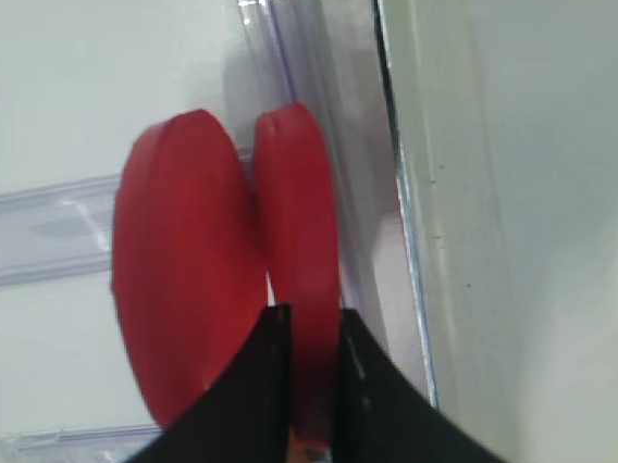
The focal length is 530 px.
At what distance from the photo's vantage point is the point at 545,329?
0.192 m

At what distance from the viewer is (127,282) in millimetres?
95

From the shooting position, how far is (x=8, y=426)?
0.241 meters

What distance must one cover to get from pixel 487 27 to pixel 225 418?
0.119 m

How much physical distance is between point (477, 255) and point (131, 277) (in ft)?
0.395

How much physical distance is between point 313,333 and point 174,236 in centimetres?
3.4

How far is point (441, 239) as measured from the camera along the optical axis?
0.175 meters

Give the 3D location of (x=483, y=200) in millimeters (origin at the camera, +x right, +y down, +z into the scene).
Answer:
(55, -10, 167)

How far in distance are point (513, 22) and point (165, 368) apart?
120mm

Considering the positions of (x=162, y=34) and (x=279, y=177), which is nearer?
(x=279, y=177)

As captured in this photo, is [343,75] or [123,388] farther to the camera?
[123,388]

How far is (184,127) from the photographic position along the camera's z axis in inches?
4.61

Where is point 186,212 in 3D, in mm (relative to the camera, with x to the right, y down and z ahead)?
(-26, -4, 113)

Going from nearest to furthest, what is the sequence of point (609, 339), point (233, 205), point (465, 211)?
point (233, 205)
point (465, 211)
point (609, 339)

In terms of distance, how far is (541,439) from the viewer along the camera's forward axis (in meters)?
0.221

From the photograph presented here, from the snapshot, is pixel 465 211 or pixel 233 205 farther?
pixel 465 211

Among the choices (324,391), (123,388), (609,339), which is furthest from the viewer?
(123,388)

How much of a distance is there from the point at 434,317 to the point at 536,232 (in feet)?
0.152

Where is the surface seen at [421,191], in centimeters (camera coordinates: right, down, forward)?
(3.5, -1.2, 16.7)

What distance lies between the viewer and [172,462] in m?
0.065

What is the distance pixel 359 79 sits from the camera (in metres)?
0.150

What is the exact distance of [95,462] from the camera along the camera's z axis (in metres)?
0.249

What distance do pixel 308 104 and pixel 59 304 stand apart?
0.405 ft
